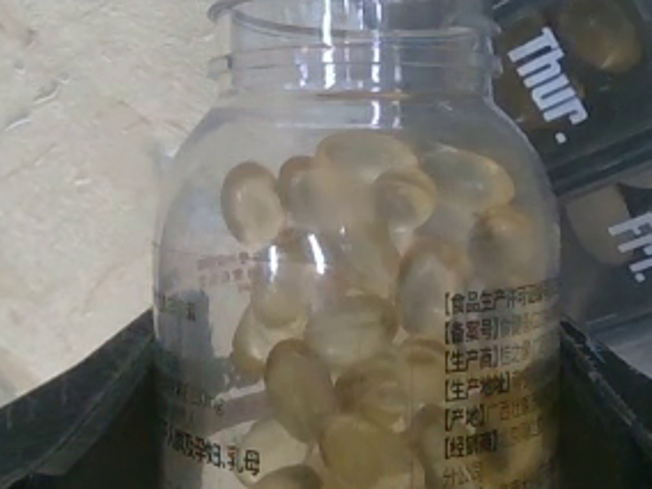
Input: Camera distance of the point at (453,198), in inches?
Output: about 3.9 in
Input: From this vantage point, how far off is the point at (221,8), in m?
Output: about 0.109 m
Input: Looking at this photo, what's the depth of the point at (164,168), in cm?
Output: about 18.6 cm
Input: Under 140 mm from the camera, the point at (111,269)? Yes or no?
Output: no
